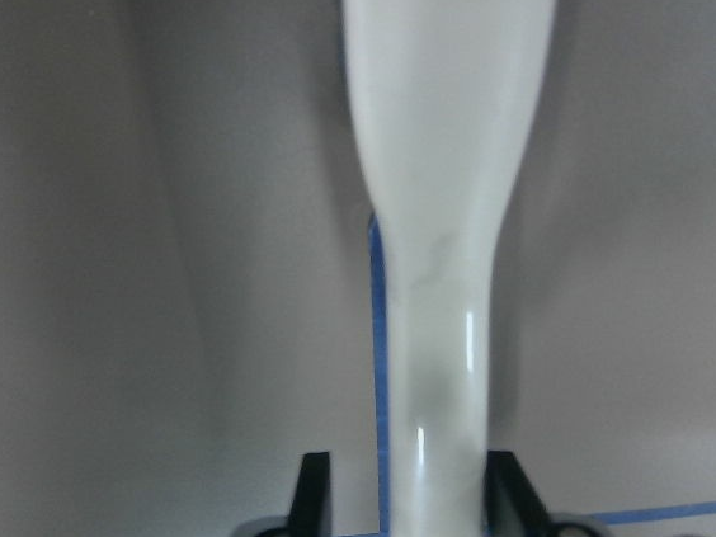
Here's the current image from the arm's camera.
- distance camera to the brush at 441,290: 17cm
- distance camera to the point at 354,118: 16cm
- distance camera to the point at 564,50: 16cm
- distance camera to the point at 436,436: 18cm
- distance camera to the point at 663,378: 23cm
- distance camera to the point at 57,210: 17cm
